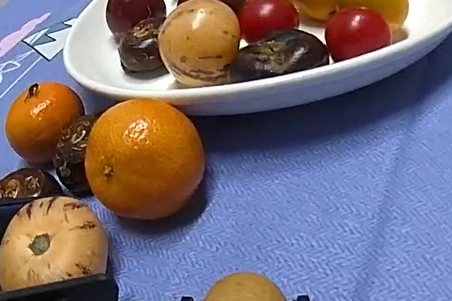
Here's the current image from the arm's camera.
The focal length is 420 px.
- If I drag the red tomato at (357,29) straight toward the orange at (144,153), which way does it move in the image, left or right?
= left
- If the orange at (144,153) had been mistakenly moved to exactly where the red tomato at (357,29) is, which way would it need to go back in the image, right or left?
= left
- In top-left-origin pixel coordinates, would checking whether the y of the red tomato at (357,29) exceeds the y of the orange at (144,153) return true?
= no
